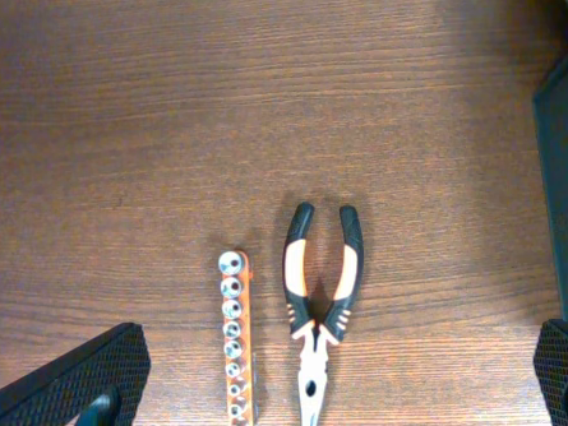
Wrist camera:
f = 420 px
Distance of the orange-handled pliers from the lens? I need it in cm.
Around 26.9 cm.
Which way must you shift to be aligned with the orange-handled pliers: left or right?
From what I can see, left.
